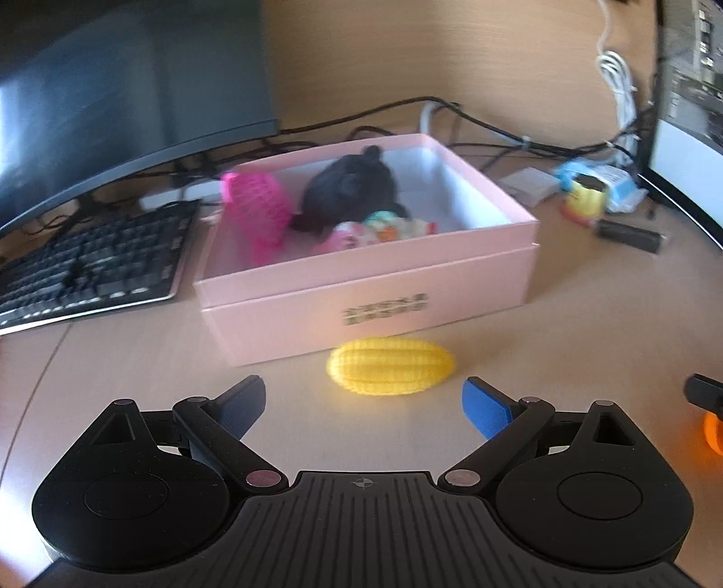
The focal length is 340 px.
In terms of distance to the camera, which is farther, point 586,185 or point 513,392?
point 586,185

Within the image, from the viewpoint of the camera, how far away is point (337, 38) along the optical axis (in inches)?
13.05

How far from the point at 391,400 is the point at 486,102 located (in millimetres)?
414

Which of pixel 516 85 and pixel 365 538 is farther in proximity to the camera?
pixel 516 85

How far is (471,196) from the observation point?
0.252m

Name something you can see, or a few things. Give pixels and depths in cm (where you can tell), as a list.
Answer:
- yellow corn toy (391,373): 17.0 cm
- pink box (371,290): 18.2 cm
- pink mesh toy (257,213)
- black plush (347,190): 23.9 cm

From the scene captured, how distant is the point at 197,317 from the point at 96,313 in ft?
0.439

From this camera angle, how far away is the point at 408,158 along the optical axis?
32.6cm

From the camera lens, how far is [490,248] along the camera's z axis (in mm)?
182

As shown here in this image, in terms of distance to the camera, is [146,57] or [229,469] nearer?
[229,469]

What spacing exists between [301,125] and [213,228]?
0.277m

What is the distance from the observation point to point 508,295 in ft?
0.689

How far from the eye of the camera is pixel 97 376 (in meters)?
0.202

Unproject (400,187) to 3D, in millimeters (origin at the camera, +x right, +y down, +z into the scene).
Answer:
(39, -118, 343)

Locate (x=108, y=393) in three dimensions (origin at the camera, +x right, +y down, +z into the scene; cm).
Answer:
(-18.9, 7.0, 19.0)

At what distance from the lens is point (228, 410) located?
101 mm

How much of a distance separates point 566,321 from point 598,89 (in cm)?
41.9

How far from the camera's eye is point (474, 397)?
0.122 m
